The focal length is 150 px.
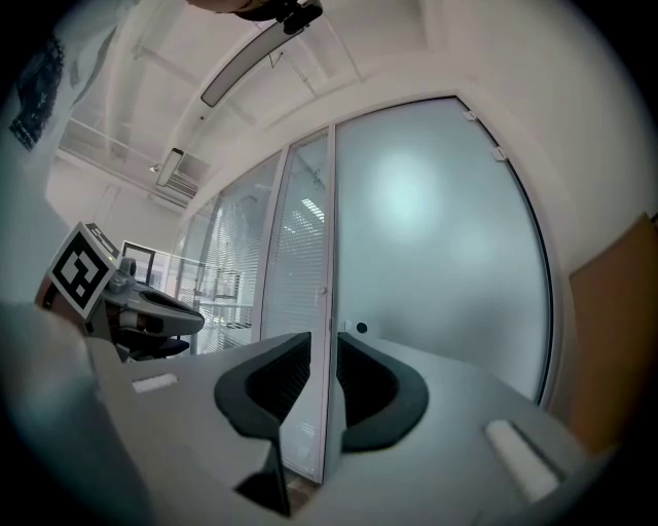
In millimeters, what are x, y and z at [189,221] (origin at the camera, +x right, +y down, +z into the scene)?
(-2422, -660, 2177)

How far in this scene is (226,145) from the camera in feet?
7.280

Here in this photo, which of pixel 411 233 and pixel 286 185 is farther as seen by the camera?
pixel 286 185

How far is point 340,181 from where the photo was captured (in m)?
0.760

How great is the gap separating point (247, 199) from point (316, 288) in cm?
102.4

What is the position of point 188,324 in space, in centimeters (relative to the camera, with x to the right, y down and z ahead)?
(-17.1, 8.1, 14.6)

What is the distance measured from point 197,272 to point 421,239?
1977 mm

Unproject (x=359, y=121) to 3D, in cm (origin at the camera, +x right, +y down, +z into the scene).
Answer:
(21.6, -90.6, 81.6)

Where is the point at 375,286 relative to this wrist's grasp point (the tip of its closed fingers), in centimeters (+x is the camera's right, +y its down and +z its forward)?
(19.0, 4.9, 45.1)

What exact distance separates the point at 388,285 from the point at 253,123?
305.8cm

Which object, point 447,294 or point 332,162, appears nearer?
point 447,294

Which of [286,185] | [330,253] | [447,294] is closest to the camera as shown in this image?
[447,294]

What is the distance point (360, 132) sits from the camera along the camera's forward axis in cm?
78.8

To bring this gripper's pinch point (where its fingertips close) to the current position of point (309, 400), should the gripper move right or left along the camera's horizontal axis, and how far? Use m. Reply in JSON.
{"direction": "left", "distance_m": 0.064}

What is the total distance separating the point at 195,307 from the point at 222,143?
2882 mm

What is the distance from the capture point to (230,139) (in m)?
2.131

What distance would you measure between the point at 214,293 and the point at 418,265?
143.8 centimetres

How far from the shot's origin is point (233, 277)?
1.012m

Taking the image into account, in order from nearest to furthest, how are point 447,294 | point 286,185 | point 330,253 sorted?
point 447,294 < point 330,253 < point 286,185

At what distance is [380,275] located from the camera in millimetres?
557

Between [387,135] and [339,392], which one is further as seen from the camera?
[387,135]

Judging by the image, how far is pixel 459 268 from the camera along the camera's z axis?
0.427 meters

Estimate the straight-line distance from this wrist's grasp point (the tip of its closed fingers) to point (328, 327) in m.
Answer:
0.522

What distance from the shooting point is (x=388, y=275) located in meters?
0.545

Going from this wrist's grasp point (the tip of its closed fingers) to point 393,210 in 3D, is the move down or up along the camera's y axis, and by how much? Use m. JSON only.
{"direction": "up", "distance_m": 0.253}

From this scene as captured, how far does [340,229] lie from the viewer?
2.265 ft

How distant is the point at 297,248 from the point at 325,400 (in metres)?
0.702
